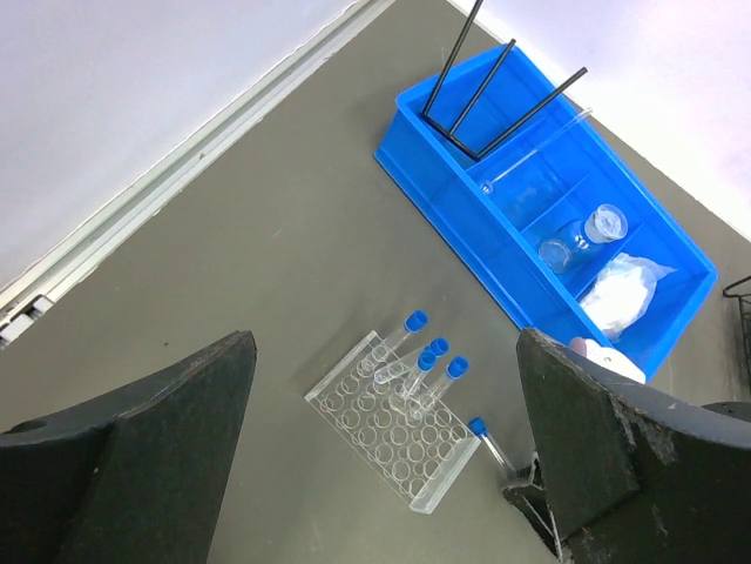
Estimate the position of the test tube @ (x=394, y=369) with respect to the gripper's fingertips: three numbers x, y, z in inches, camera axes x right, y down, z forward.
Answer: 0.4, 2.4, 10.7
